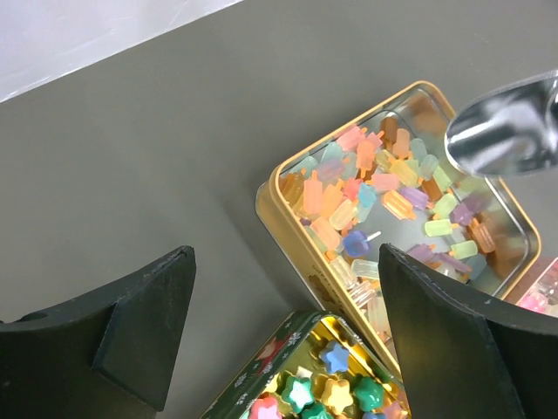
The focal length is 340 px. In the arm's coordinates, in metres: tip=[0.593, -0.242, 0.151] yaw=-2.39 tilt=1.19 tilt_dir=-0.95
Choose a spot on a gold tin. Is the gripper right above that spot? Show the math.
Gold tin: at (421, 108)
Where the gripper would land: (242, 280)
Offset right in the picture ≈ 0.166 m
Offset up in the picture ≈ 0.166 m
Picture right, in the arm's axes = (cos(yaw), sin(yaw)) = (cos(-2.39), sin(-2.39)) = (-0.731, -0.683)
Picture up, in the arm's axes = (-sin(yaw), cos(yaw)) = (0.683, -0.731)
Move = offset right × picture right + offset up × picture up = 0.166 × (-0.731, -0.683) + 0.166 × (0.683, -0.731) = (-0.008, -0.235) m
Goal = tip + move = (0.593, -0.242) + (-0.008, -0.235) = (0.585, -0.477) m
Length of the move = √((-0.008)² + (-0.235)²) = 0.235 m
Lined up (within 0.02 m)? 0.235 ≥ 0.02, so no
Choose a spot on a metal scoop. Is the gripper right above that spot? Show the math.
Metal scoop: at (504, 134)
Where the gripper would land: (242, 280)
Offset right in the picture ≈ 0.140 m
Offset up in the picture ≈ 0.079 m
Picture right, in the arm's axes = (cos(yaw), sin(yaw)) = (cos(-2.39), sin(-2.39)) = (-0.731, -0.683)
Picture up, in the arm's axes = (-sin(yaw), cos(yaw)) = (0.683, -0.731)
Move = offset right × picture right + offset up × picture up = 0.140 × (-0.731, -0.683) + 0.079 × (0.683, -0.731) = (-0.048, -0.153) m
Goal = tip + move = (0.593, -0.242) + (-0.048, -0.153) = (0.545, -0.395) m
Length of the move = √((-0.048)² + (-0.153)²) = 0.160 m
Lined up (within 0.02 m)? 0.160 ≥ 0.02, so no
